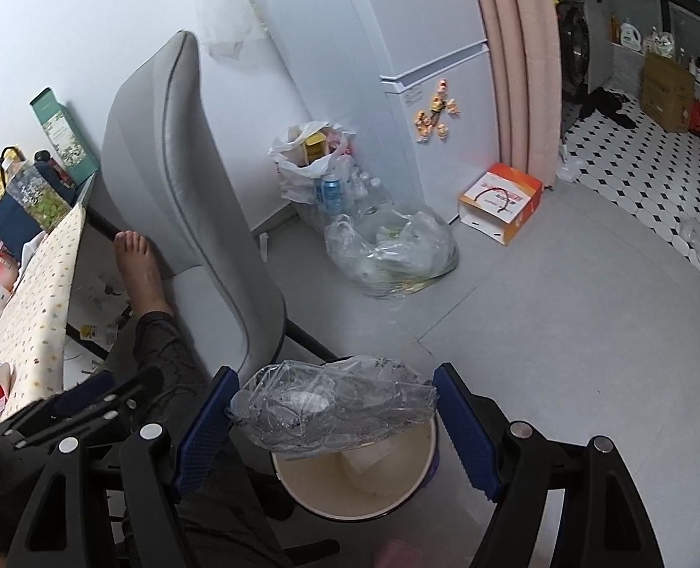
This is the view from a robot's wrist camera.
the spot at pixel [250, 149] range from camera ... 42.4 in.
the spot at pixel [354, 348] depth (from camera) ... 36.6 in.
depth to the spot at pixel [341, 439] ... 4.1 in.
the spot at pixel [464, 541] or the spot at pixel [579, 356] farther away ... The spot at pixel [579, 356].
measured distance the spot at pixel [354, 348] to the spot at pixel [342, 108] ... 29.4 in.
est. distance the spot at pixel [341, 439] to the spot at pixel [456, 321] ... 33.0 in.
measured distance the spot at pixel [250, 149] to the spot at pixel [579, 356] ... 51.0 in.
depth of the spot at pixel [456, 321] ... 34.6 in.
